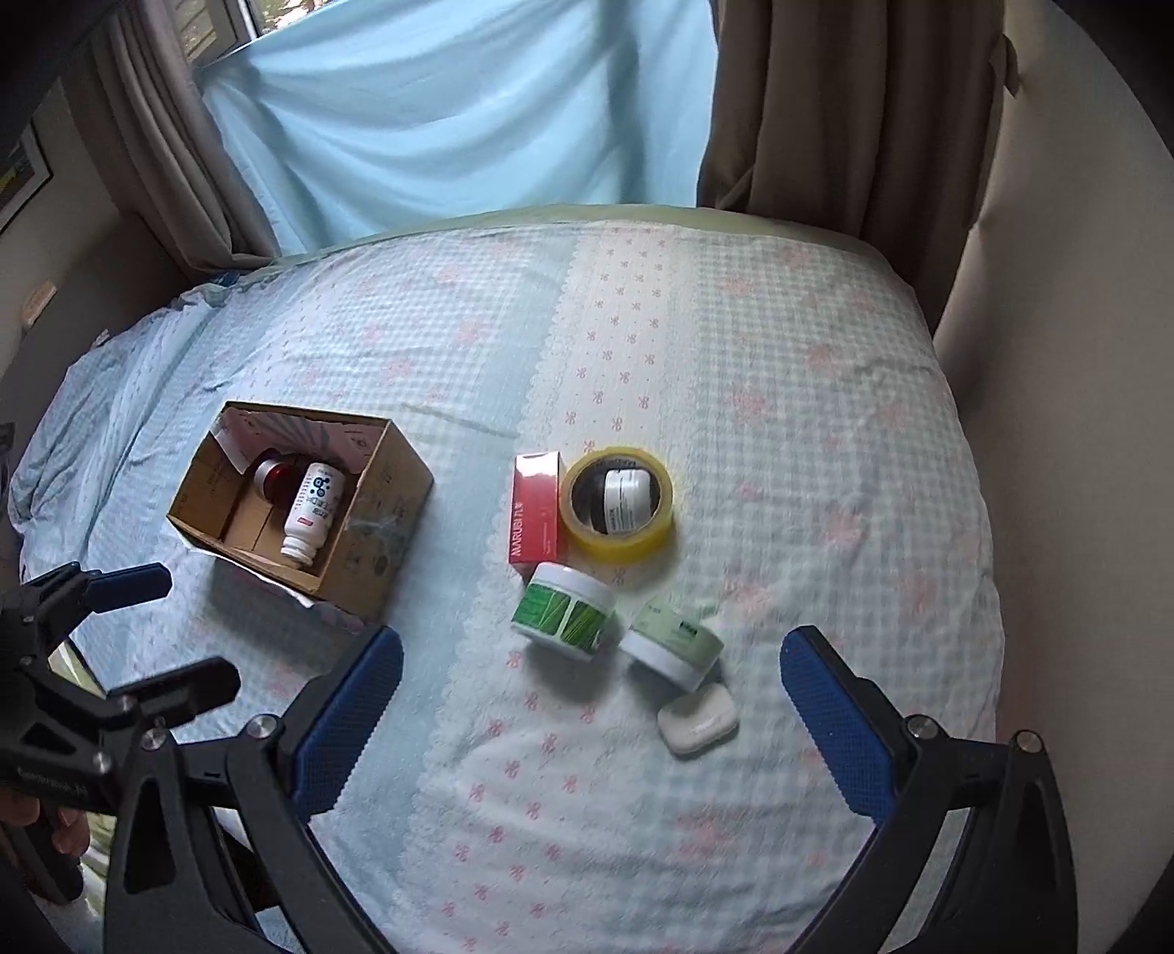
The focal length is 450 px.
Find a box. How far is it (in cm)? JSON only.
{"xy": [218, 508], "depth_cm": 43.0}
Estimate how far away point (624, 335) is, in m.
0.49
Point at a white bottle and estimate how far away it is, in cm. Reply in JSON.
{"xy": [312, 514], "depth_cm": 39.7}
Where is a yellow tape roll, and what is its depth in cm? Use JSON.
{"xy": [637, 544], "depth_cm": 34.9}
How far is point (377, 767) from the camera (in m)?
0.31
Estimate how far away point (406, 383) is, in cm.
51.0
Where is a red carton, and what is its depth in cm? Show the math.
Pixel: (536, 472)
Opposite edges: (510, 512), (557, 514)
Span in pixels = √((557 − 510)² + (514 − 512)²) = 47 px
Real span ≈ 4.0 cm
Depth = focal length × real span ÷ span in pixels = 450 × 4.0 ÷ 47 = 38.3 cm
